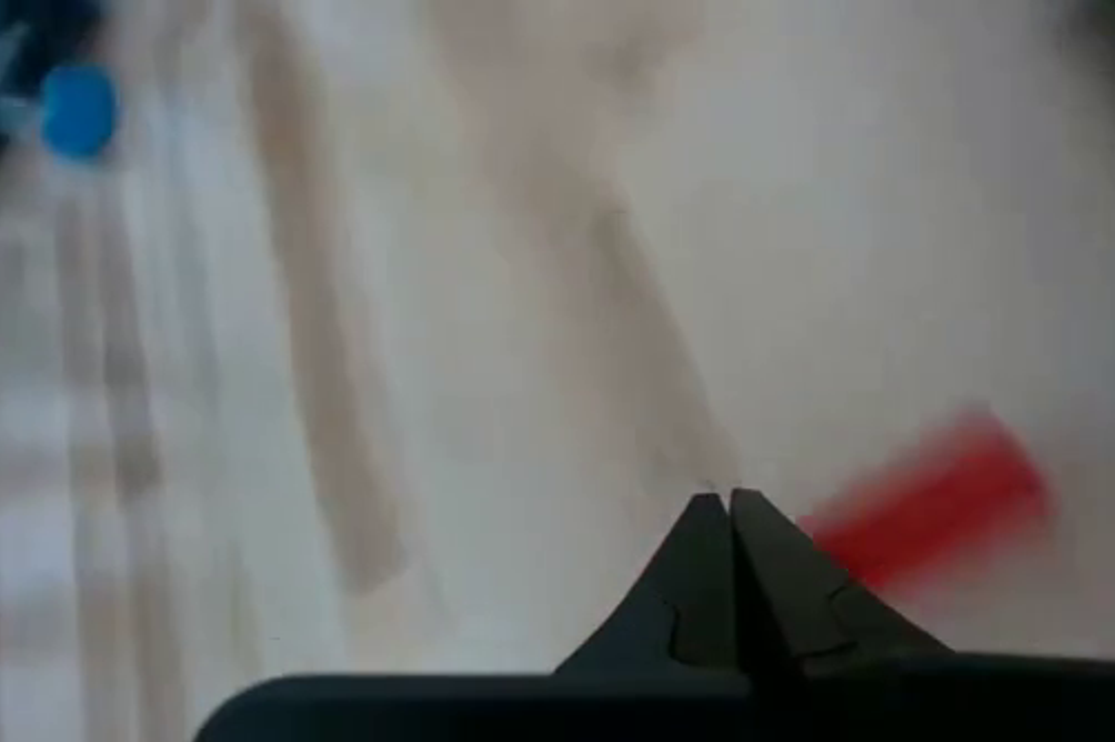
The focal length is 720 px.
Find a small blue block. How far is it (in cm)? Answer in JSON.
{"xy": [81, 92], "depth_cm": 35.3}
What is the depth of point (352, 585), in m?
0.200
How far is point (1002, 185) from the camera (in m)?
0.118
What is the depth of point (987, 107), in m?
0.121
